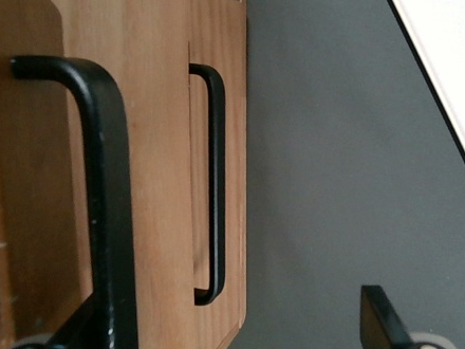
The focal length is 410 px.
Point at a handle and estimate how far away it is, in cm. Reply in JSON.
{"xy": [204, 296], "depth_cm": 30.0}
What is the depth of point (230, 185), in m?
0.36
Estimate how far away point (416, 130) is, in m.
0.35
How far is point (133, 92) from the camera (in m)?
0.18
